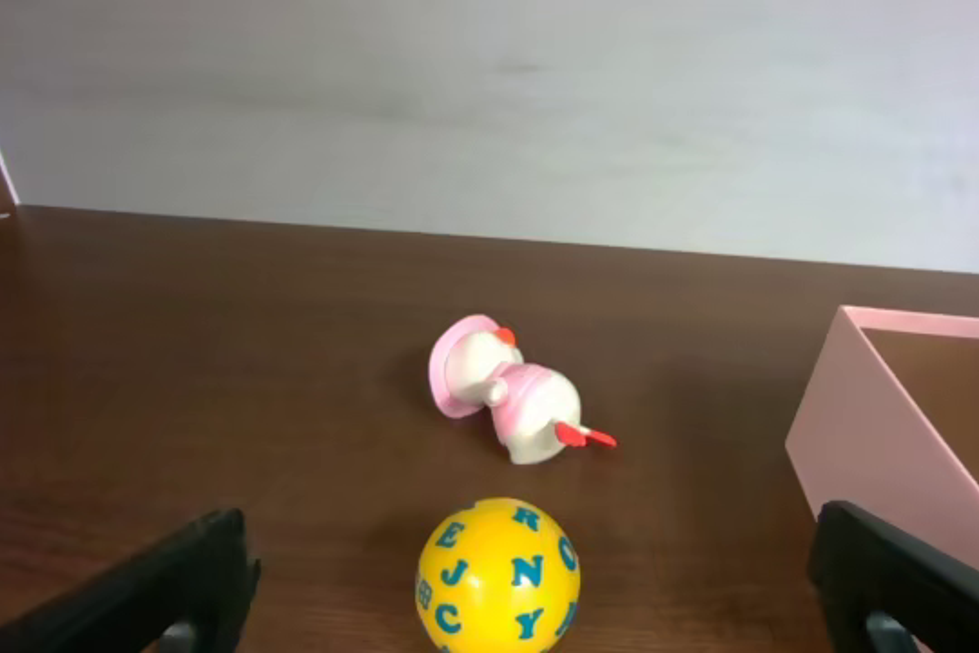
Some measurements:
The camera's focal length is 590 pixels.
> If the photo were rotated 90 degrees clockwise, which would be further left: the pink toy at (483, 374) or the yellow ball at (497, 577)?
the yellow ball
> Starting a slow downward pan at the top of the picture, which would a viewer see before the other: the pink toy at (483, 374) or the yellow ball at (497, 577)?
the pink toy
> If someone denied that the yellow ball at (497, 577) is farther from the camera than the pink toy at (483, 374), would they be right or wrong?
right
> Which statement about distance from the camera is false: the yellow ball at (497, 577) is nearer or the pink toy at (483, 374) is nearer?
the pink toy is nearer
